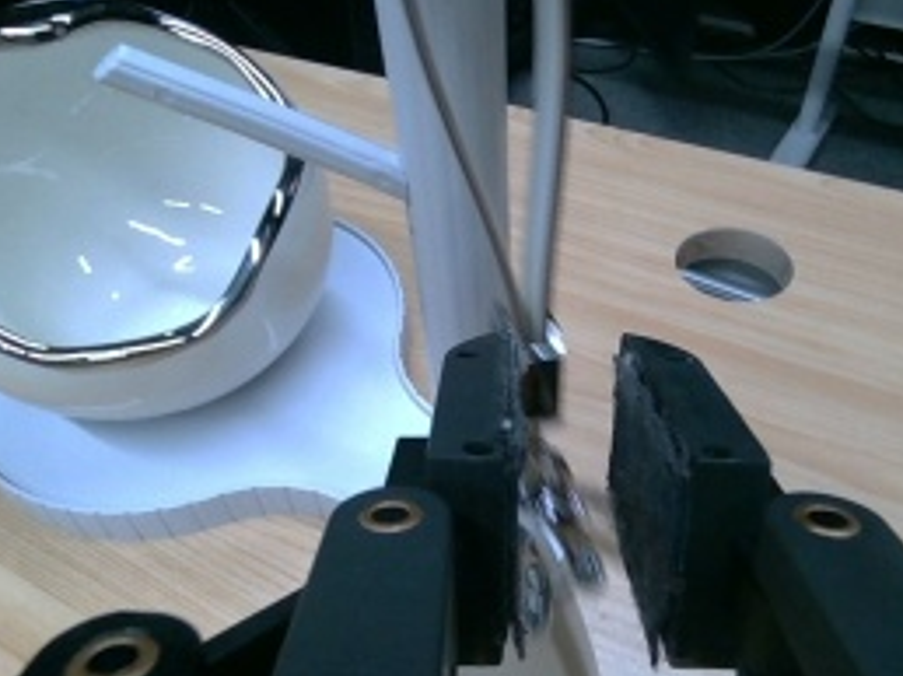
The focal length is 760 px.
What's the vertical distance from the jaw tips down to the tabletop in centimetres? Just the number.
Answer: 12.9
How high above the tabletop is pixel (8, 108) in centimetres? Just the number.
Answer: 10.3
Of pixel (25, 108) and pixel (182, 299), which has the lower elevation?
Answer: pixel (182, 299)
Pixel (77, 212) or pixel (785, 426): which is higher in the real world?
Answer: pixel (77, 212)
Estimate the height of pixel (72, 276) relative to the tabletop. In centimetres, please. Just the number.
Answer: 4.6
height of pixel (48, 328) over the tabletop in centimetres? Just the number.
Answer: 4.3
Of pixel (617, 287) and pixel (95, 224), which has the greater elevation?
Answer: pixel (95, 224)
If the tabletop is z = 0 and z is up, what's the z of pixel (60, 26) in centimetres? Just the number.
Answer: 12.7
